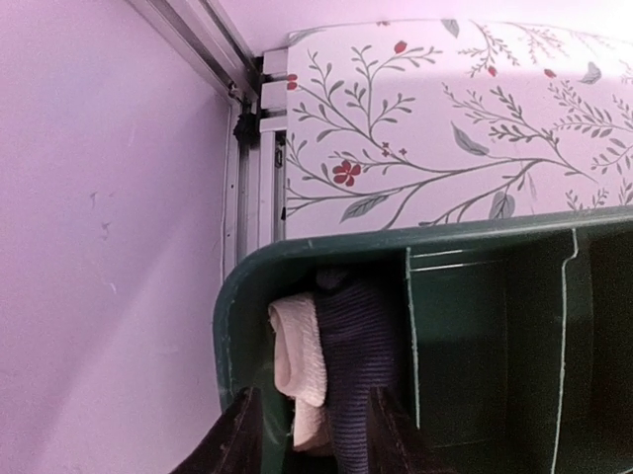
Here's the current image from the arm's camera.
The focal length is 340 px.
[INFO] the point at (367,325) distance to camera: 12.3cm.
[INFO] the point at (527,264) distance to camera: 12.9cm.
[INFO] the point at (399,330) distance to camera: 12.1cm.
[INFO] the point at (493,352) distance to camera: 15.9cm.
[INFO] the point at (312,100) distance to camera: 20.0cm.
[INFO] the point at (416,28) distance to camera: 19.1cm.
